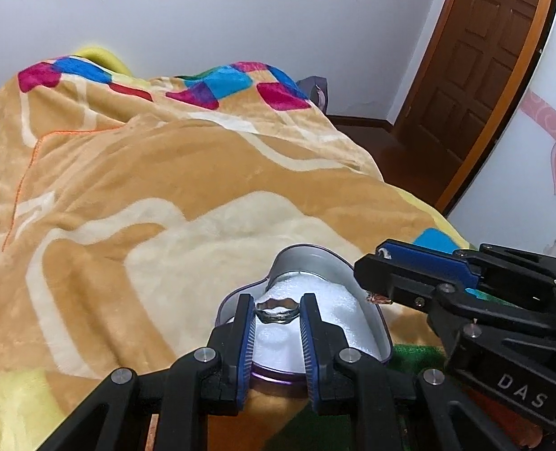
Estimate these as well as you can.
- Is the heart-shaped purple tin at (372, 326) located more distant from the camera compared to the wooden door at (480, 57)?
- no
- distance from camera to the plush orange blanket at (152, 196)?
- 21.5 centimetres
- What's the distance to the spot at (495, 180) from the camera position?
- 87.3 centimetres
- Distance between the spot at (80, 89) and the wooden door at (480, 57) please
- 201.9 centimetres
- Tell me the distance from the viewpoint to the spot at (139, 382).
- 6.5 centimetres
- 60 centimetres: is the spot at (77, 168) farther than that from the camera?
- no
